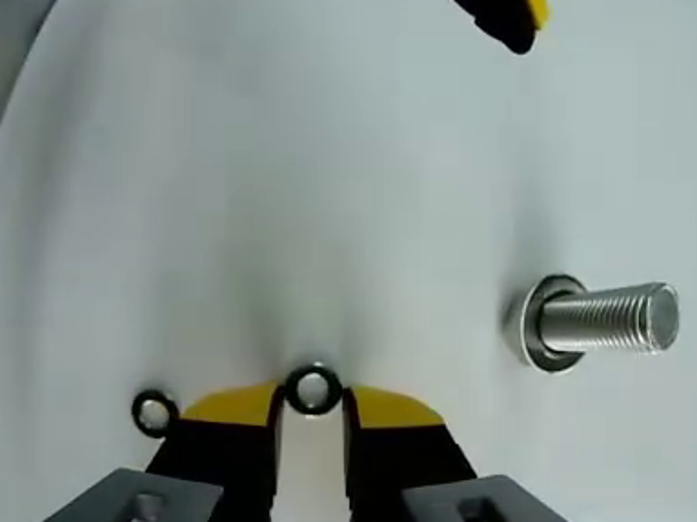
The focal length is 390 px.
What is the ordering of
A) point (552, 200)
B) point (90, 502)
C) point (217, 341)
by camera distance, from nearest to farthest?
1. point (90, 502)
2. point (217, 341)
3. point (552, 200)

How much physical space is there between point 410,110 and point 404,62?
2.4 cm

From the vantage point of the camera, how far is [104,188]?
0.126 meters

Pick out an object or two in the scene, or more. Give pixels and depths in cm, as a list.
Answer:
- white worktop (248, 139): 13.6 cm
- washer (313, 390): 12.6 cm

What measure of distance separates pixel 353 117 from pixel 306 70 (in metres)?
0.029

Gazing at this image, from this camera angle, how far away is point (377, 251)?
0.136 m

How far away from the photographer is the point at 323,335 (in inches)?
5.09

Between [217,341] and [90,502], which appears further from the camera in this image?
[217,341]

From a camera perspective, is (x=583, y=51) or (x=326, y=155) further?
(x=583, y=51)

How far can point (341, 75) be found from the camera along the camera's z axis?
0.144 meters

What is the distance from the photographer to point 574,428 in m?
0.136

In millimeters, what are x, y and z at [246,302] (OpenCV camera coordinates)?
(-34, 15, 128)

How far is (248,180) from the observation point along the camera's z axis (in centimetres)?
13.3

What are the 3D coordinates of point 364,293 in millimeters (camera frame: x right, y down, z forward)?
(6, 11, 133)

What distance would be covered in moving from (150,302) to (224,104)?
0.081 meters

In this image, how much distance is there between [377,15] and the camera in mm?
152

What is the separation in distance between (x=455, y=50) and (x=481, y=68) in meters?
0.014

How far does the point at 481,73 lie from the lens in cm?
15.3
